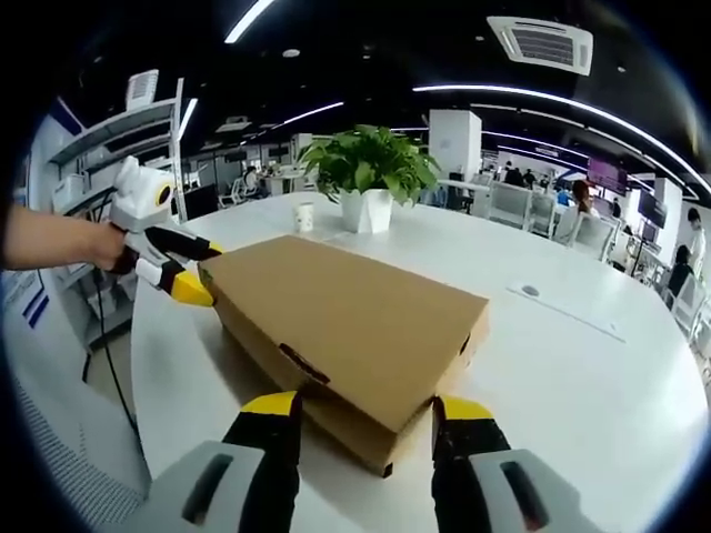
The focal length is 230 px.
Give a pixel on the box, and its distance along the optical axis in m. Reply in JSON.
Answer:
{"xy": [350, 322], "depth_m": 0.137}

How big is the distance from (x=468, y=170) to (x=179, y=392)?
584.1cm

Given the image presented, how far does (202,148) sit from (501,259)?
23.697 ft

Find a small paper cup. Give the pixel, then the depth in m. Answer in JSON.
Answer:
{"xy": [303, 214], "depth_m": 0.648}

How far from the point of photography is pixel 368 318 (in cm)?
14.2

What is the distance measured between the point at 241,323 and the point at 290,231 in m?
0.585

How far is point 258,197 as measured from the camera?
4.792 m

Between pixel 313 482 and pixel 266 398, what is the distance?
104 millimetres

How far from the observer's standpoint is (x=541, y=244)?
65.7cm

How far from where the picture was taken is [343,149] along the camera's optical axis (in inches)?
20.49

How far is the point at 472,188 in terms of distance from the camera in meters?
2.890

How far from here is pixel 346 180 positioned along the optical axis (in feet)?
1.801

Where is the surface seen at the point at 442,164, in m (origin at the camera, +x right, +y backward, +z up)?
(1.851, -4.808, 2.923)

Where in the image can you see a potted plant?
[371, 167]

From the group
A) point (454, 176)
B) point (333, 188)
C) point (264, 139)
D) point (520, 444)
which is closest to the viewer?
point (520, 444)

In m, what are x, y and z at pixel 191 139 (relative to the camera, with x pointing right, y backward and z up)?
(-4.657, -4.040, 4.000)

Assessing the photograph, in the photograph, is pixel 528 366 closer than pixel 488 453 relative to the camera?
No

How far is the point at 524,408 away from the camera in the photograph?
17.5 centimetres

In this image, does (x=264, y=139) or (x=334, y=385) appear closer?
(x=334, y=385)

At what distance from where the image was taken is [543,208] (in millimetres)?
2067
